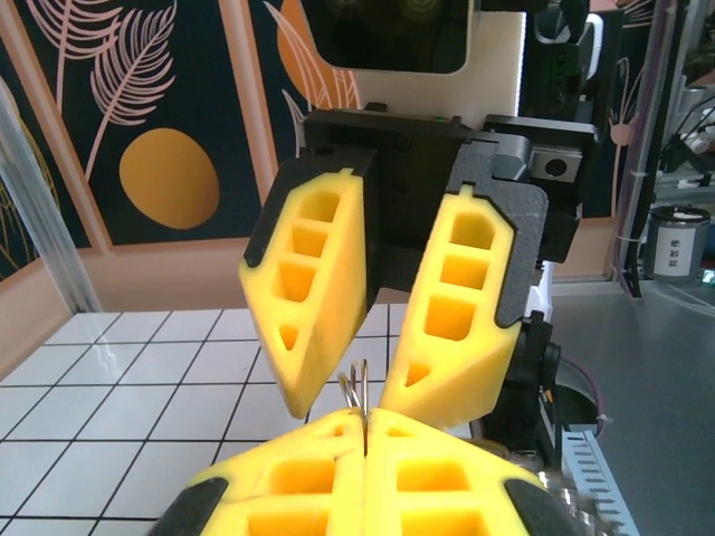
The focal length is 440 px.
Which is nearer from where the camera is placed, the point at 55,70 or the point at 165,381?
the point at 165,381

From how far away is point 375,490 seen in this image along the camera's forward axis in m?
0.062

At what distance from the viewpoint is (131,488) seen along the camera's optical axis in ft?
1.602

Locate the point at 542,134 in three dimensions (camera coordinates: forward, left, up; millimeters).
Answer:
(134, -57, 41)

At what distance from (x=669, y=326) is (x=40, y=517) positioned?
0.834 m

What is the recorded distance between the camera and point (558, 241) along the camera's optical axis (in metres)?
0.143

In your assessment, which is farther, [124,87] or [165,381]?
[124,87]

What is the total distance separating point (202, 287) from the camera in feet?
2.826

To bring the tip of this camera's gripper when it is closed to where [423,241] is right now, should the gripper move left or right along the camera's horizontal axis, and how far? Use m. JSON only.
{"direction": "right", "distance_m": 0.023}

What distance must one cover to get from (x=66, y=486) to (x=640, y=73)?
912mm

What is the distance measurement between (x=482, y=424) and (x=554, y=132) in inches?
17.57

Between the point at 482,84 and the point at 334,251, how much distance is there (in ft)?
0.225

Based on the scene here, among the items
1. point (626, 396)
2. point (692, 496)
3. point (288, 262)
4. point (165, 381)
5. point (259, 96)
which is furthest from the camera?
point (259, 96)

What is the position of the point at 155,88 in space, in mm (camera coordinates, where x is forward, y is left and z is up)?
(698, 318, 289)

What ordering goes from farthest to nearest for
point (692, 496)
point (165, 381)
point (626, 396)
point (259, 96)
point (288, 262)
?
point (259, 96) → point (165, 381) → point (626, 396) → point (692, 496) → point (288, 262)

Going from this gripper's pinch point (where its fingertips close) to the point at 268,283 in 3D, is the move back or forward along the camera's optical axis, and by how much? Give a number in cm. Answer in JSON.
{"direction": "forward", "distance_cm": 2.0}

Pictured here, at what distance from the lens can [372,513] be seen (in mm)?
58

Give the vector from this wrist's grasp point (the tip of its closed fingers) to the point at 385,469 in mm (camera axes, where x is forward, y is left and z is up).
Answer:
(-27, -3, 4)

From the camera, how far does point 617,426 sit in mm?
498

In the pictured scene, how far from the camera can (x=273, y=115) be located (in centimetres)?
70.5

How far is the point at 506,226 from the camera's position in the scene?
4.36 inches

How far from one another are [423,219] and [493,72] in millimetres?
50

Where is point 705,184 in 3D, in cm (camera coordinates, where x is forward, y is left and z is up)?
(106.3, -85.1, 20.8)

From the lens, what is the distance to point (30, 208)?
78.4 centimetres

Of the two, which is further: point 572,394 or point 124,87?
point 124,87

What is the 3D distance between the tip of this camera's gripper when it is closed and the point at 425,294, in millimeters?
34

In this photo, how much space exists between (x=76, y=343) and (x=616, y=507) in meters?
0.808
